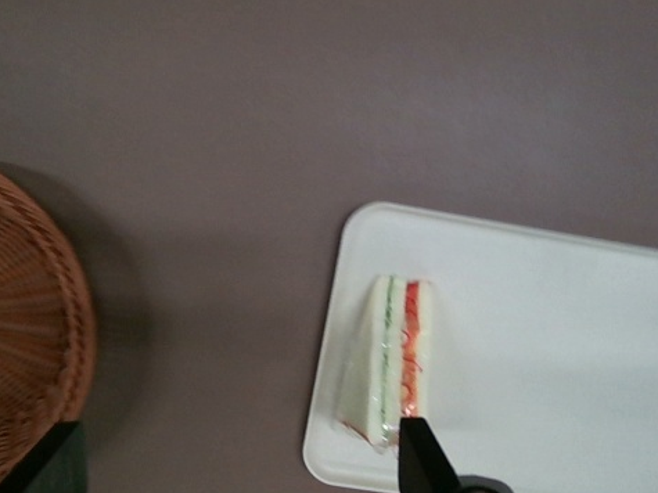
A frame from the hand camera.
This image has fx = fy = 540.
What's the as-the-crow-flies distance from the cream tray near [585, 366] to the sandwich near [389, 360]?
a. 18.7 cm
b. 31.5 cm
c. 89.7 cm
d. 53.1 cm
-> a
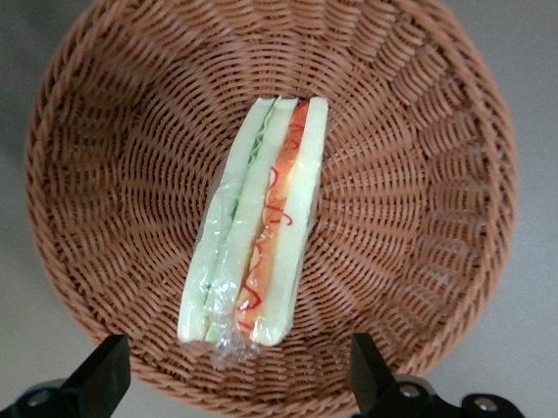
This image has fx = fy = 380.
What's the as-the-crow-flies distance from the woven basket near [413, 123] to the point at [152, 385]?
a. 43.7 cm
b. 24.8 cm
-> b
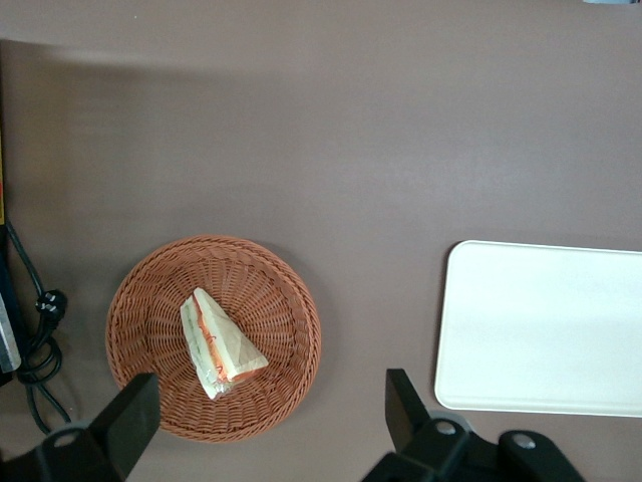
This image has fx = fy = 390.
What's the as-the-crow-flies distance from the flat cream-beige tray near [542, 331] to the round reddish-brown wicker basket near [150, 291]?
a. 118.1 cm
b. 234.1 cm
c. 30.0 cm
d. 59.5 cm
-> d
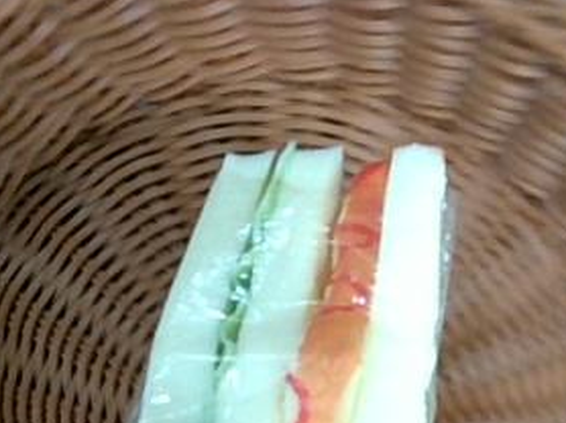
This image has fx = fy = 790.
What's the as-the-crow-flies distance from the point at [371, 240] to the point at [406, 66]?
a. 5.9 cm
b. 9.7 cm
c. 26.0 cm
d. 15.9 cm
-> b
